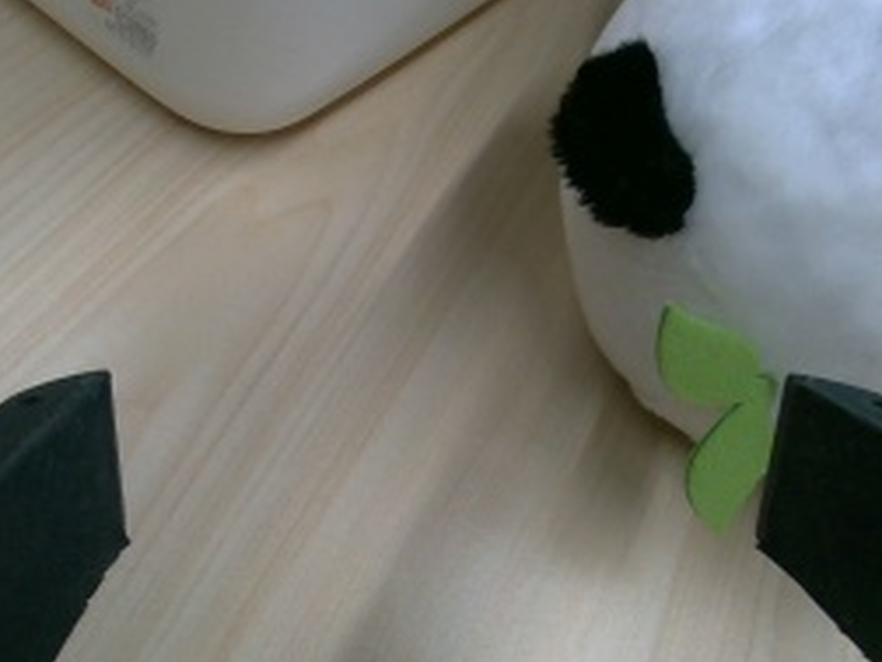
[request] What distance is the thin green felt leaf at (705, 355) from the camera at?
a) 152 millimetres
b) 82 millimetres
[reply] a
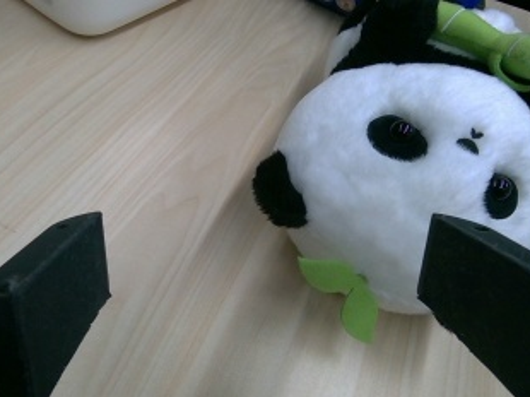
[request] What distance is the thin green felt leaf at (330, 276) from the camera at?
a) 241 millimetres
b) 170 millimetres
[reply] b
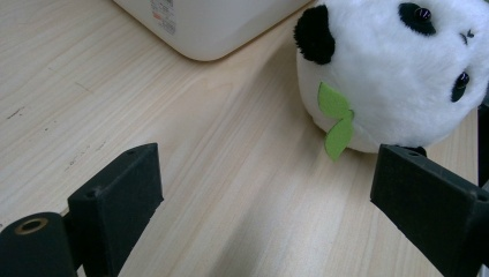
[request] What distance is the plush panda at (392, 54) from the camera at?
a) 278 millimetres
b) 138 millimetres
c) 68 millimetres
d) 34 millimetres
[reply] b
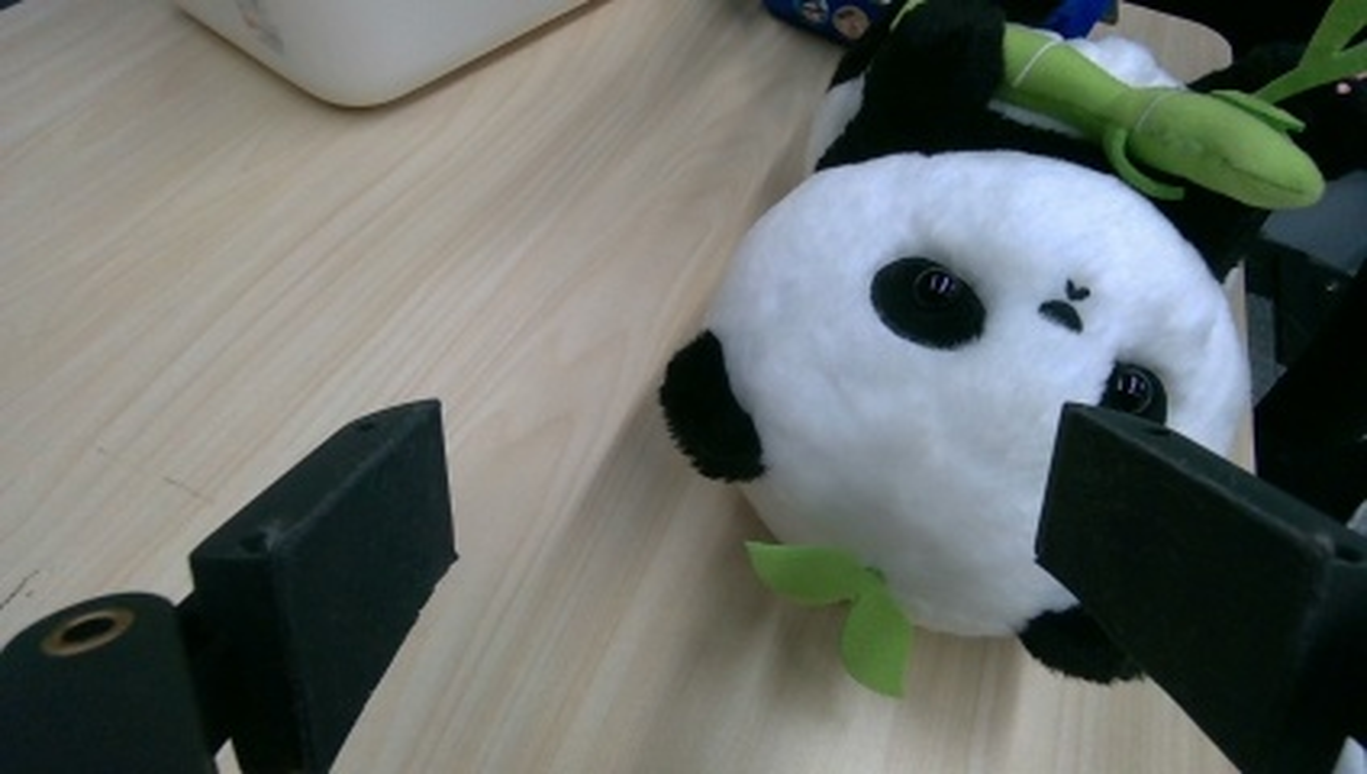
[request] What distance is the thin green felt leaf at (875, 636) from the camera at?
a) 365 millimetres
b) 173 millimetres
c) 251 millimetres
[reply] b
